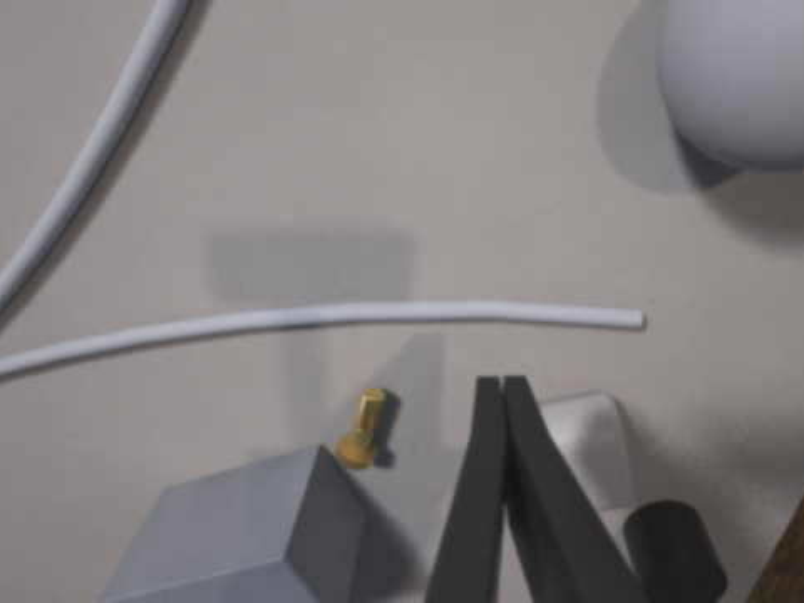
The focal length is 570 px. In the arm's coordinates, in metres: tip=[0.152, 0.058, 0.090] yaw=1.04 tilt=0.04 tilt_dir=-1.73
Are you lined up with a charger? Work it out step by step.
Charger: at (593, 448)
Where the gripper would land: (488, 263)
Offset right in the picture: about 0.036 m
Offset up in the picture: about -0.057 m
Picture right, in the arm's axes = (cos(yaw), sin(yaw)) = (cos(1.04), sin(1.04)) = (0.506, 0.862)
Picture up, in the arm's axes = (-sin(yaw), cos(yaw)) = (-0.862, 0.506)
Move = offset right * picture right + offset up * picture up = 0.036 * (0.506, 0.862) + (-0.057) * (-0.862, 0.506) = (0.067, 0.002) m
New position = tip + move = (0.152, 0.058) + (0.067, 0.002) = (0.219, 0.060) m
Length of the move = sqrt(0.067^2 + 0.002^2) = 0.067 m
Lined up (within 0.02 m)? 0.067 >= 0.02, so no
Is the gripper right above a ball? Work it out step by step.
Ball: at (796, 74)
Where the gripper would land: (488, 263)
Offset right in the picture: about 0.055 m
Offset up in the picture: about 0.065 m
Picture right, in the arm's axes = (cos(yaw), sin(yaw)) = (cos(1.04), sin(1.04)) = (0.506, 0.862)
Picture up, in the arm's axes = (-sin(yaw), cos(yaw)) = (-0.862, 0.506)
Move = offset right * picture right + offset up * picture up = 0.055 * (0.506, 0.862) + 0.065 * (-0.862, 0.506) = (-0.028, 0.080) m
New position = tip + move = (0.152, 0.058) + (-0.028, 0.080) = (0.124, 0.138) m
Length of the move = sqrt((-0.028)^2 + 0.080^2) = 0.085 m
Lined up (within 0.02 m)? 0.085 >= 0.02, so no
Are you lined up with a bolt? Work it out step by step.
Bolt: at (360, 444)
Where the gripper would land: (488, 263)
Offset right in the picture: about -0.046 m
Offset up in the picture: about -0.069 m
Picture right, in the arm's axes = (cos(yaw), sin(yaw)) = (cos(1.04), sin(1.04)) = (0.506, 0.862)
Picture up, in the arm's axes = (-sin(yaw), cos(yaw)) = (-0.862, 0.506)
Move = offset right * picture right + offset up * picture up = -0.046 * (0.506, 0.862) + (-0.069) * (-0.862, 0.506) = (0.036, -0.075) m
New position = tip + move = (0.152, 0.058) + (0.036, -0.075) = (0.188, -0.017) m
Length of the move = sqrt(0.036^2 + (-0.075)^2) = 0.083 m
Lined up (within 0.02 m)? 0.083 >= 0.02, so no
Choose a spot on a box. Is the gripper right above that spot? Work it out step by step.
Box: at (247, 538)
Where the gripper would land: (488, 263)
Offset right in the picture: about -0.081 m
Offset up in the picture: about -0.085 m
Picture right, in the arm's axes = (cos(yaw), sin(yaw)) = (cos(1.04), sin(1.04)) = (0.506, 0.862)
Picture up, in the arm's axes = (-sin(yaw), cos(yaw)) = (-0.862, 0.506)
Move = offset right * picture right + offset up * picture up = -0.081 * (0.506, 0.862) + (-0.085) * (-0.862, 0.506) = (0.032, -0.113) m
New position = tip + move = (0.152, 0.058) + (0.032, -0.113) = (0.184, -0.055) m
Length of the move = sqrt(0.032^2 + (-0.113)^2) = 0.117 m
Lined up (within 0.02 m)? 0.117 >= 0.02, so no
